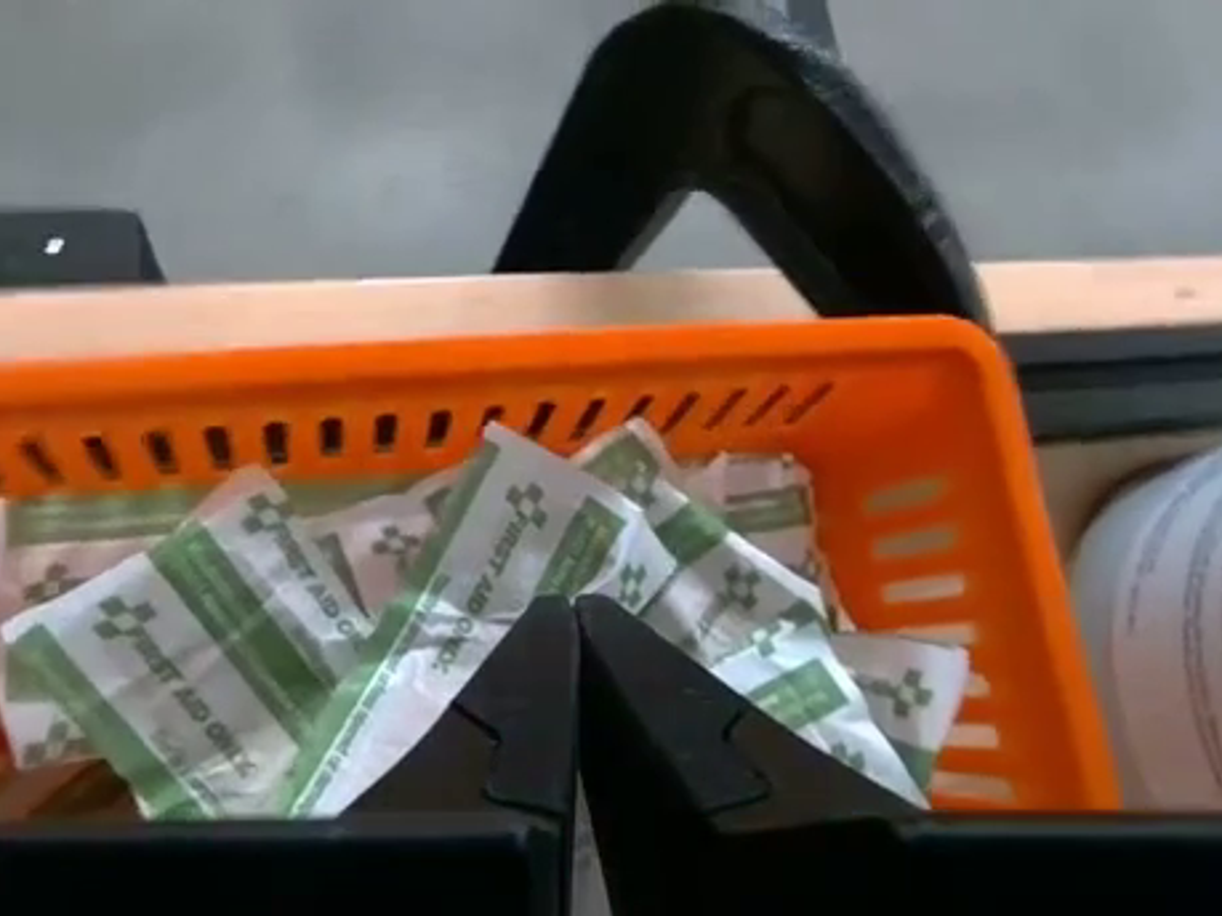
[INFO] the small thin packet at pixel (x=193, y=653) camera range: 10 centimetres.
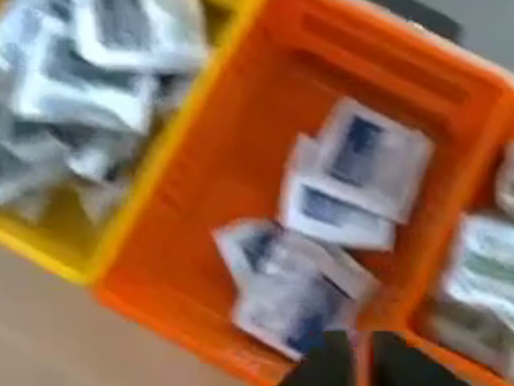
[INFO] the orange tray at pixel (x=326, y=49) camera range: 30 centimetres.
